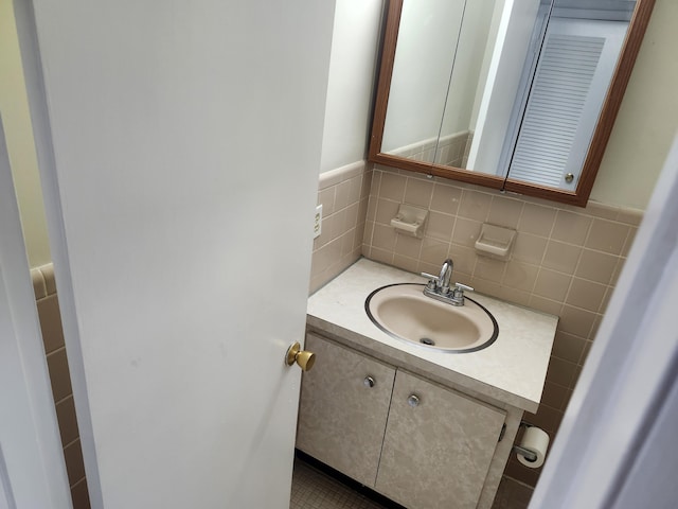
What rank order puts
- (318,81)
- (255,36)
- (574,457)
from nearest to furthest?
(574,457), (255,36), (318,81)

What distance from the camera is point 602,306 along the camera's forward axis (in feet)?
4.71

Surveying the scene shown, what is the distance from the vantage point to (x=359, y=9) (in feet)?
4.25

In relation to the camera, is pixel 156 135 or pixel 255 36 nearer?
pixel 156 135

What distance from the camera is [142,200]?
1.72ft

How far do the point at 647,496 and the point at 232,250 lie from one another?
0.61 m

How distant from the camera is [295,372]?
1089mm

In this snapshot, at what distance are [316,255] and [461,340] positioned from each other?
0.58m

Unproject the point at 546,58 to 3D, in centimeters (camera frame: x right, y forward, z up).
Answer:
(63, 132, 60)

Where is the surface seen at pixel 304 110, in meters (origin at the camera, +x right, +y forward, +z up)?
(-0.06, 0.80, 0.27)

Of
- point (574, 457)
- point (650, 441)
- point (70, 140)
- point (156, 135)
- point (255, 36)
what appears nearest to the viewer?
point (650, 441)

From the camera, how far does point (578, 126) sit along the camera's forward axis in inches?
51.8

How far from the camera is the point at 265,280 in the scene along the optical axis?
0.84 meters

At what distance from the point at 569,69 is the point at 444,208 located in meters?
0.57

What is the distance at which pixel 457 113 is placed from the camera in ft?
4.98

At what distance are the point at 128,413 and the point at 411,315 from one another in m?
1.13

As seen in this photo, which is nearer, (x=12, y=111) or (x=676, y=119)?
(x=12, y=111)

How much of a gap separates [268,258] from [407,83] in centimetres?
101

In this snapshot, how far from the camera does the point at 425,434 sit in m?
1.36

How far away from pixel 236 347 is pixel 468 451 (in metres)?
0.87

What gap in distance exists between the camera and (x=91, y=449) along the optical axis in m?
0.57

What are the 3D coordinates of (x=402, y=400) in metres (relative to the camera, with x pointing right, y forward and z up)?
(0.20, 1.36, -0.46)

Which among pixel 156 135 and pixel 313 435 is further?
pixel 313 435
